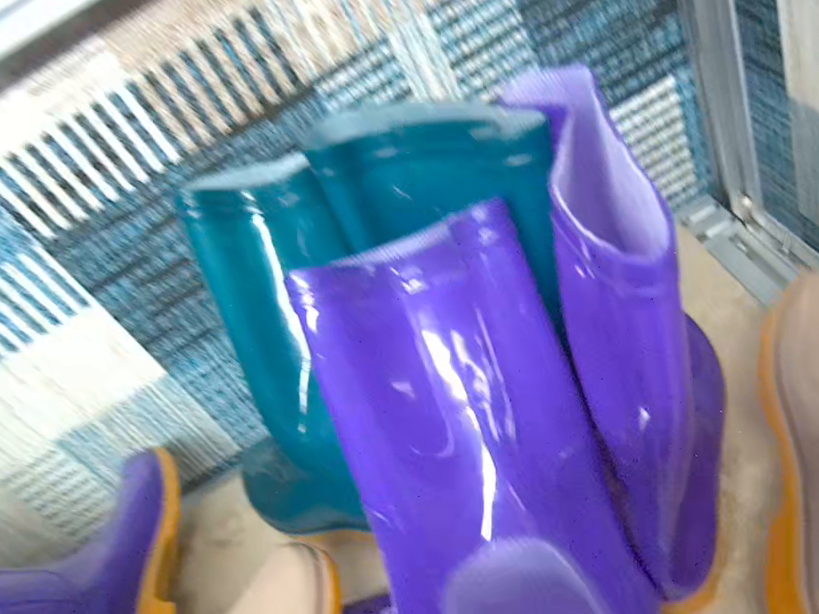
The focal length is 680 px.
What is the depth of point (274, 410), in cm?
48.7
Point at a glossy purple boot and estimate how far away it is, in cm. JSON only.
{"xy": [451, 395], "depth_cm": 34.9}
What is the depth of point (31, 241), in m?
0.545
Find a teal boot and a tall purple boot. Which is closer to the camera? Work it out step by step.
Teal boot: at (277, 237), depth ~ 40.2 cm
Tall purple boot: at (644, 354), depth ~ 24.9 cm
Comparison: 24.9 < 40.2
Closer: tall purple boot
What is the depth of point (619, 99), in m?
0.614
